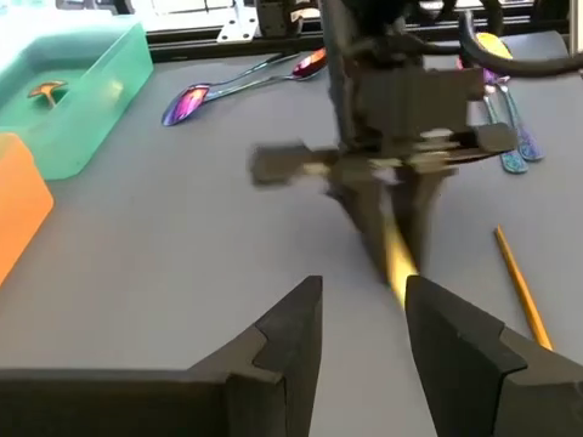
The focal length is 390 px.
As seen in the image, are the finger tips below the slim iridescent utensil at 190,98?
yes
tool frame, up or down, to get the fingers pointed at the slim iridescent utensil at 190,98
up
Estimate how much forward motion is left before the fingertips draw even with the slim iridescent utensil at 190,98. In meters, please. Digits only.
0.368
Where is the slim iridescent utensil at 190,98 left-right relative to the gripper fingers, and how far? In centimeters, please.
left: 16.6
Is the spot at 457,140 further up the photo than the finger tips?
yes
